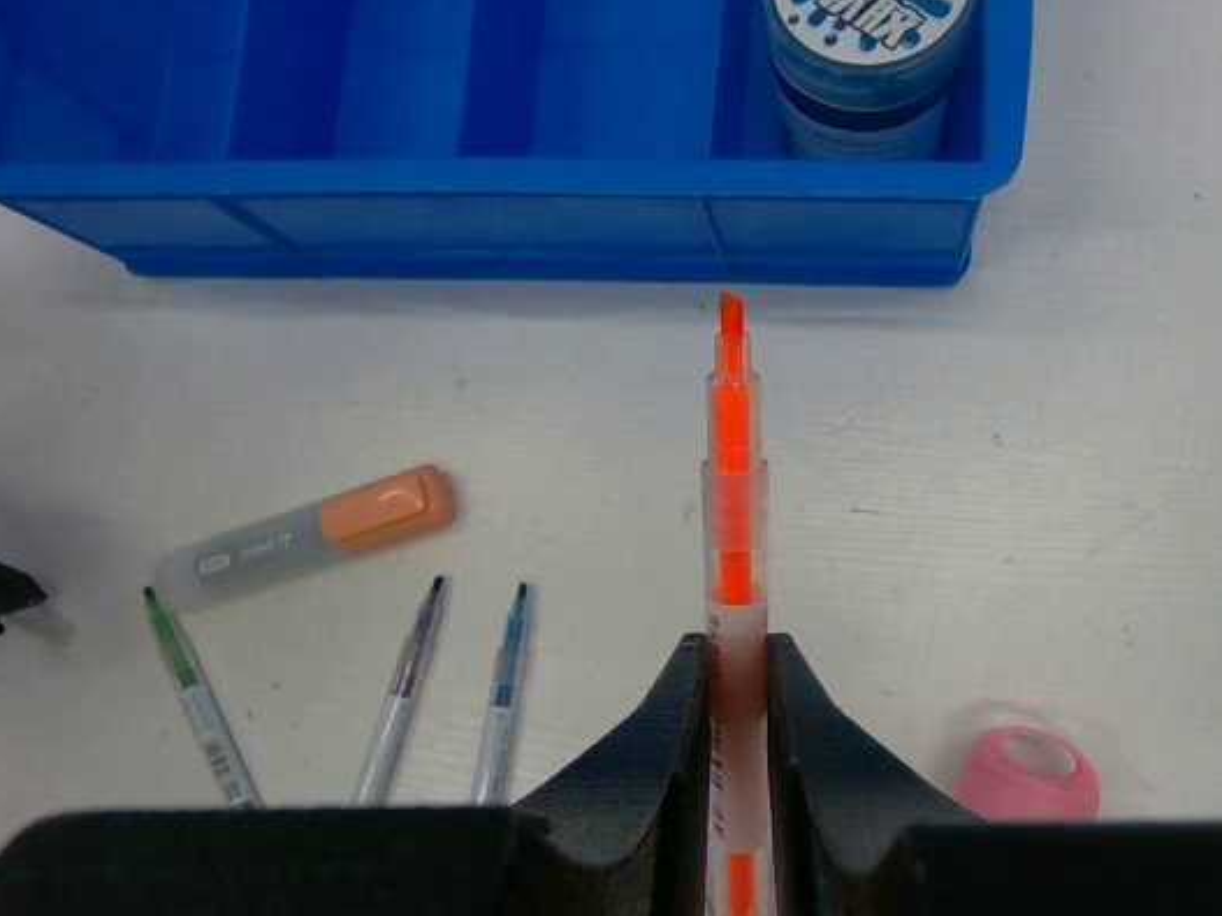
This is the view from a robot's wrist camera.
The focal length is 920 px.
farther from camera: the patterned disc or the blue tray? the blue tray
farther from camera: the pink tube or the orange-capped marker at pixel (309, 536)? the orange-capped marker
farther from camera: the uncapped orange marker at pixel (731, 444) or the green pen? the green pen
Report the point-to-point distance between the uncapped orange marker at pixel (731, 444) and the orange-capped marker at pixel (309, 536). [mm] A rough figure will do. 257 mm
